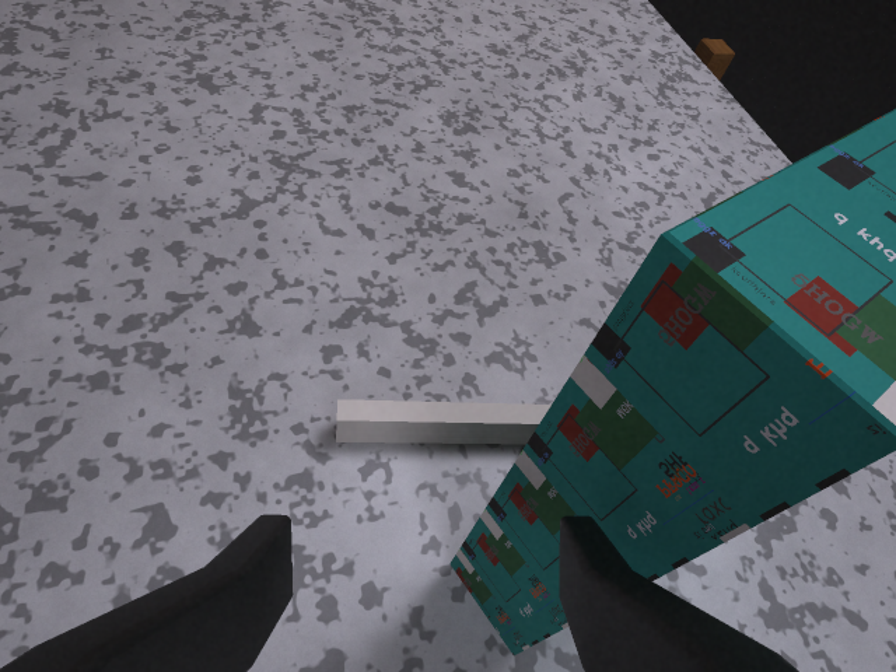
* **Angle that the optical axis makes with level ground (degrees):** 53
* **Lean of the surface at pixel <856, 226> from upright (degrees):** 90
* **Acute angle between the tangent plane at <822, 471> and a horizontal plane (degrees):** 90
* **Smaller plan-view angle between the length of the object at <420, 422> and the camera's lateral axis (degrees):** 4
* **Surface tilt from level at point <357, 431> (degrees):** 90
